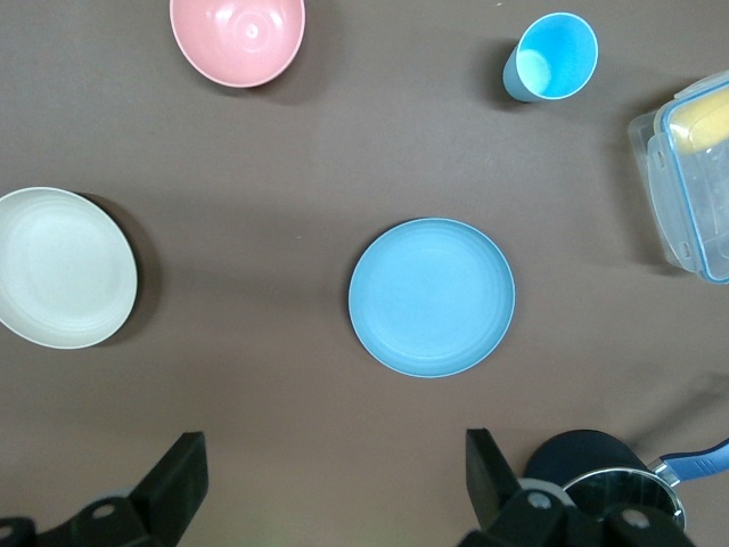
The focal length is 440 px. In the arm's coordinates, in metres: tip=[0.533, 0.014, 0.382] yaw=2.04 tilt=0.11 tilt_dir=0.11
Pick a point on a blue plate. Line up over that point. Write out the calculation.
Blue plate: at (431, 290)
Where the gripper would land: (367, 257)
Offset right in the picture ≈ 0.079 m
Offset up in the picture ≈ -0.043 m
Picture right, in the arm's axes = (cos(yaw), sin(yaw)) = (cos(2.04), sin(2.04)) = (-0.452, 0.892)
Picture up, in the arm's axes = (-sin(yaw), cos(yaw)) = (-0.892, -0.452)
Move = offset right · picture right + offset up · picture up = 0.079 · (-0.452, 0.892) + (-0.043) · (-0.892, -0.452) = (0.003, 0.090) m
Target = tip + move = (0.533, 0.014) + (0.003, 0.090) = (0.536, 0.104) m
Distance to move = √(0.003² + 0.090²) = 0.090 m
Lined up to begin with (within 0.02 m)? 0.090 ≥ 0.02, so no
